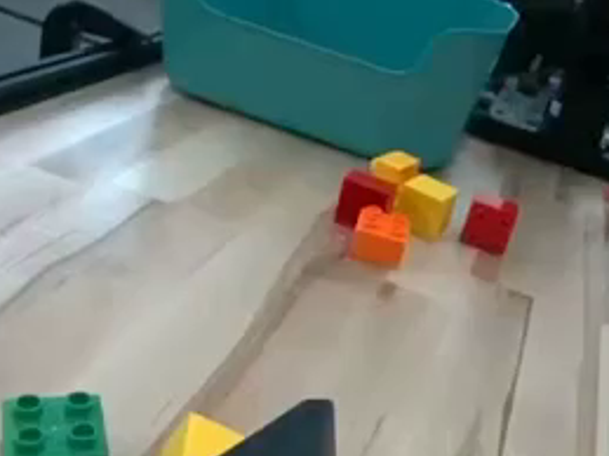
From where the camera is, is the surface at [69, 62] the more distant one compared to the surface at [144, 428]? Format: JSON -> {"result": true}
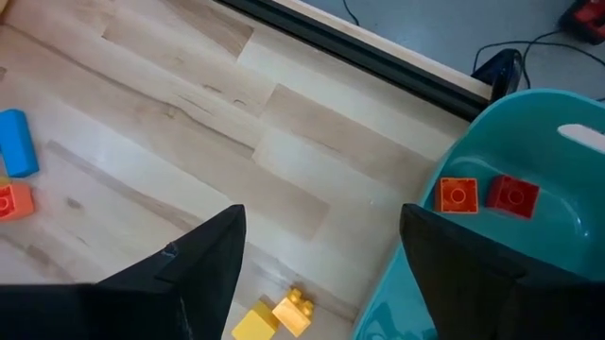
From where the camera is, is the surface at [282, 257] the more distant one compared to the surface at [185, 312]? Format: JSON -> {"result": true}
